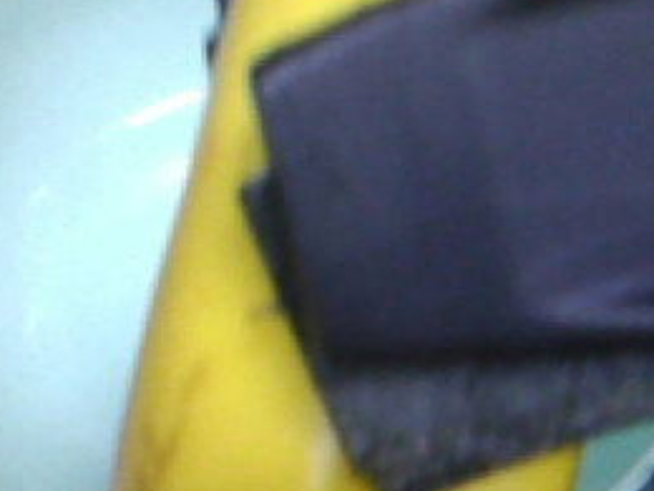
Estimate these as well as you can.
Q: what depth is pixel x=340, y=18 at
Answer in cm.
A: 7.1
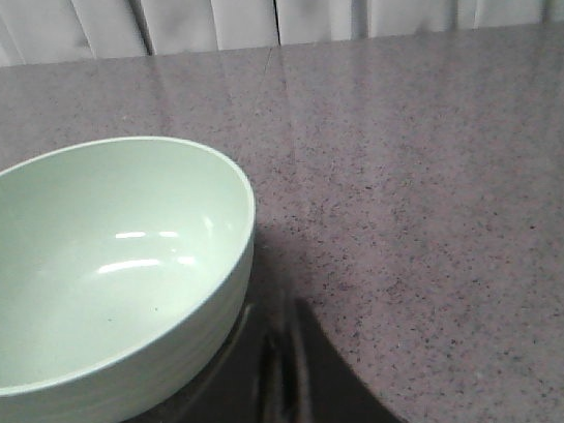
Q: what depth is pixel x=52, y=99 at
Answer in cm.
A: 66.0
